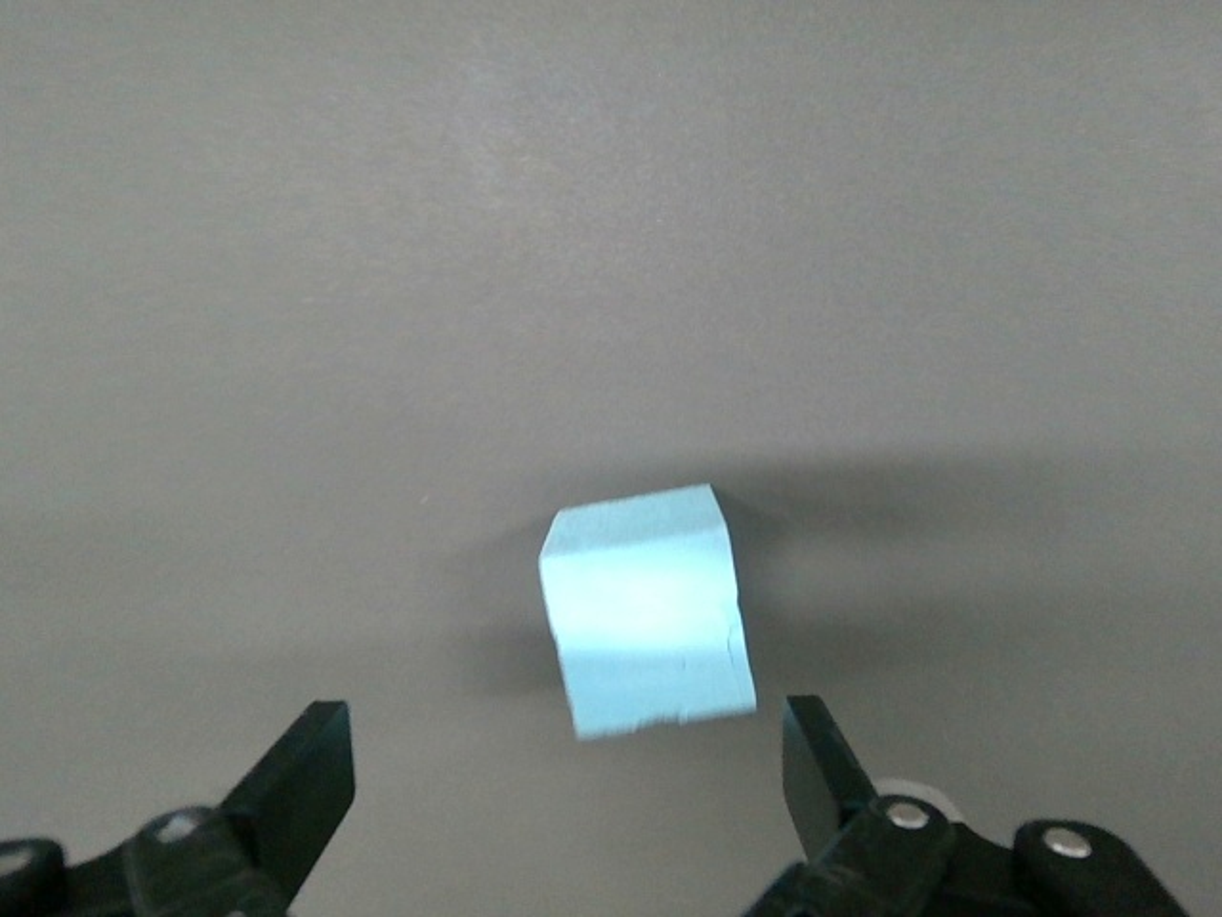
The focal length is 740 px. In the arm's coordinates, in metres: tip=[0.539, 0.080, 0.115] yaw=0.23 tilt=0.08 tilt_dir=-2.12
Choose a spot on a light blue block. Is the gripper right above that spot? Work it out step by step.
Light blue block: pixel (638, 568)
Where the gripper would land: (592, 647)
Error right in the picture ≈ 0.014 m
Error up in the picture ≈ 0.024 m
Picture right, in the arm's axes = (cos(yaw), sin(yaw)) = (cos(0.23), sin(0.23)) = (0.974, 0.228)
Picture up, in the arm's axes = (-sin(yaw), cos(yaw)) = (-0.228, 0.974)
Move = error right × picture right + error up × picture up = 0.014 × (0.974, 0.228) + 0.024 × (-0.228, 0.974) = (0.008, 0.027) m
Target = tip + move = (0.539, 0.080) + (0.008, 0.027) = (0.547, 0.107) m
Distance to move = √(0.008² + 0.027²) = 0.028 m
Lined up (within 0.02 m)? 0.028 ≥ 0.02, so no
